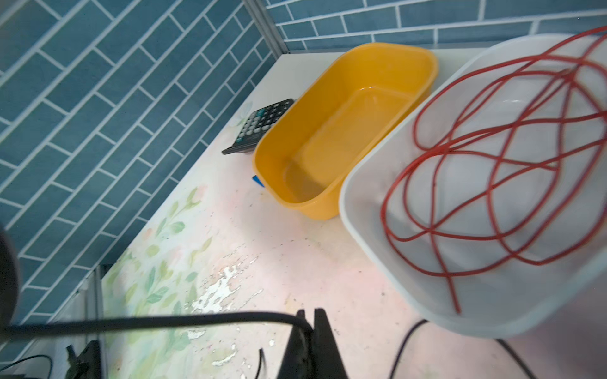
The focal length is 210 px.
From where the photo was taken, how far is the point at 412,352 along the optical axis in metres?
0.186

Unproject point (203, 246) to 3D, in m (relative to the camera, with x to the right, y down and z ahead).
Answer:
(-0.190, 0.081, 0.384)

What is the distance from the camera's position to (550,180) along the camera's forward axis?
7.46 inches

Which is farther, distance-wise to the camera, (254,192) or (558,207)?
(254,192)

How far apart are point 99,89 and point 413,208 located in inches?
24.01

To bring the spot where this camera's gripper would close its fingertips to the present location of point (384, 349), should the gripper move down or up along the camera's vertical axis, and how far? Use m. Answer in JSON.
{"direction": "down", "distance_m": 0.079}

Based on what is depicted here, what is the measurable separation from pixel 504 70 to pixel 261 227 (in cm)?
33.7

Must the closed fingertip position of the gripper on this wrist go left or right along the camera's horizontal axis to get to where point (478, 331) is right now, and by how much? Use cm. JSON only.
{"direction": "right", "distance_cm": 10.2}

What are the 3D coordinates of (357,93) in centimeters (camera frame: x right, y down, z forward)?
(8.3, -16.7, 36.1)

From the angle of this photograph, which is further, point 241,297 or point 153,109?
point 153,109

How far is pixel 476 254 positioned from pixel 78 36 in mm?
686

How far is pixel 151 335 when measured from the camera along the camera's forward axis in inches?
13.52

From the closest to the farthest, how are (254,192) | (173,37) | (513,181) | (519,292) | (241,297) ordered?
(519,292), (513,181), (241,297), (254,192), (173,37)

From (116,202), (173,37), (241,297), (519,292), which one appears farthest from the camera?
(116,202)

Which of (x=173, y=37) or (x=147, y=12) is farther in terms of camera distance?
(x=173, y=37)

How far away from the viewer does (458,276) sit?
192 mm

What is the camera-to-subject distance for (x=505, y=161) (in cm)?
21.4

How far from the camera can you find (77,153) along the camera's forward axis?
44.2 centimetres

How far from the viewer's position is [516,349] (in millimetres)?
160

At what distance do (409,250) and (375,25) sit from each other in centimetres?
41.2

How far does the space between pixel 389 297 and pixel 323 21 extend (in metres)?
0.540

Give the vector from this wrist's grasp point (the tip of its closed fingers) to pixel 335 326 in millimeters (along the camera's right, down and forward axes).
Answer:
(29, 75, 130)

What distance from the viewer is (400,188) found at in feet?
0.836

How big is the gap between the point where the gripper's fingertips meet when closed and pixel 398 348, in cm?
14.8

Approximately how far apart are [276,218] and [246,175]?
0.440 feet

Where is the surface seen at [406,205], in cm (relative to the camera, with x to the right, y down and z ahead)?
(11.0, 0.7, 24.0)

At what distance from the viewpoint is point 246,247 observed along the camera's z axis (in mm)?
333
